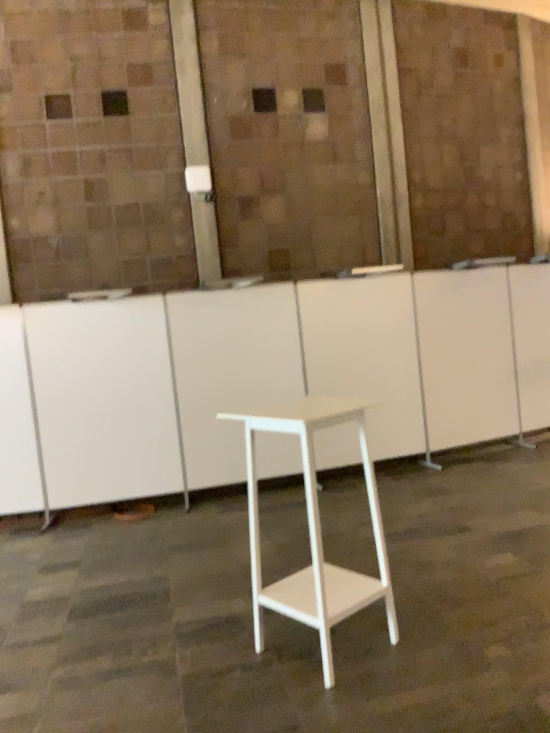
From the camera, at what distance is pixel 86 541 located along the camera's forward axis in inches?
194

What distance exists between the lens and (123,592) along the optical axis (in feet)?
12.7

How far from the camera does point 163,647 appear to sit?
3.14 meters

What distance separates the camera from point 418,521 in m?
4.59

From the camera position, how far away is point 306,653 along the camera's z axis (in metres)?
2.96

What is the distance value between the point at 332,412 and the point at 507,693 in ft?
4.45

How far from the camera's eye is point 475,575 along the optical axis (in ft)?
11.8

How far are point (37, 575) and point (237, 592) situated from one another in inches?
61.5

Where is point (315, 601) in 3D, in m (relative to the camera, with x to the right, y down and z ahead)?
(0.19, 1.13, 2.86)

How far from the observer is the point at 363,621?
3186mm

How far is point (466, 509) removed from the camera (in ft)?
15.6

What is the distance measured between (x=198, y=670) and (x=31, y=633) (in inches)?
45.0

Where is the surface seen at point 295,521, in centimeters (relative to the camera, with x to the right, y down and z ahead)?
(17, 129, 487)

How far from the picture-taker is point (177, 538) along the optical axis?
15.7 ft

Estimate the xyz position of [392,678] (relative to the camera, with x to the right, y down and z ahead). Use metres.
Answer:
(0.52, 1.40, 2.68)
